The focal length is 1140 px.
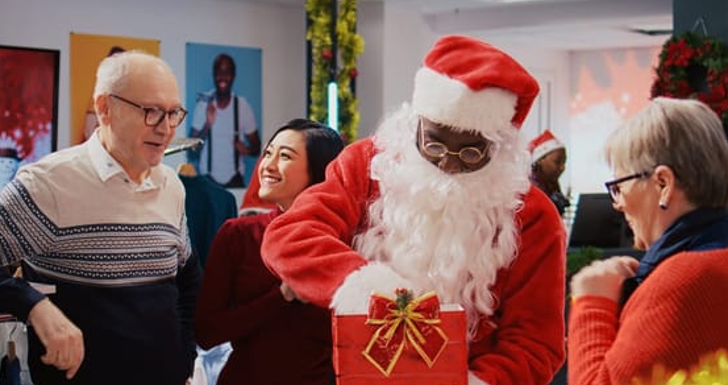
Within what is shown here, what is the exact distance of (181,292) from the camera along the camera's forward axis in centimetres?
310

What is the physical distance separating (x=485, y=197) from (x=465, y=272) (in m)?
0.16

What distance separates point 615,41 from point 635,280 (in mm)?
12901

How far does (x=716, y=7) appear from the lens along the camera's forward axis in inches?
320

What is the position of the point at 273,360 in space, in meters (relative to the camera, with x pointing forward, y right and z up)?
(2.92, -0.23, -0.43)

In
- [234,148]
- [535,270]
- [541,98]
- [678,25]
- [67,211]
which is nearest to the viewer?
[535,270]

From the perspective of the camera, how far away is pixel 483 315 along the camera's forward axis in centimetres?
232

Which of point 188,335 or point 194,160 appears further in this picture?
point 194,160

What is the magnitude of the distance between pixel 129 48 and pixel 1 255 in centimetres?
663

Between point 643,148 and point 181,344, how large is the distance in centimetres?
145

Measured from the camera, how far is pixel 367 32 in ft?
33.3

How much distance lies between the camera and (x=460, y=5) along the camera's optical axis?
10.6m

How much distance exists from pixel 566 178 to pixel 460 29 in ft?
16.1

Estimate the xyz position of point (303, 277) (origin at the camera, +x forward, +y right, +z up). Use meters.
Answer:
(2.22, -0.12, -0.17)

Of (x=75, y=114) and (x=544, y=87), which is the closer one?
(x=75, y=114)

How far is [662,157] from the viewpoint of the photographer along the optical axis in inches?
78.6

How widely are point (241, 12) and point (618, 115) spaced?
7.20 m

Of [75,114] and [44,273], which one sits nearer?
[44,273]

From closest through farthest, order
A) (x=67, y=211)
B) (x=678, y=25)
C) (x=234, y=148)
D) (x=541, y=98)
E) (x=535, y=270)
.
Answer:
(x=535, y=270), (x=67, y=211), (x=678, y=25), (x=234, y=148), (x=541, y=98)

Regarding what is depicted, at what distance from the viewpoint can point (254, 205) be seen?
174 inches

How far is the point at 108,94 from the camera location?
2.88 m

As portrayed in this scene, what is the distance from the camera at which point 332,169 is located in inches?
96.3

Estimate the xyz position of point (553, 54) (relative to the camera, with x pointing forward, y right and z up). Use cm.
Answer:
(1551, 259, 188)
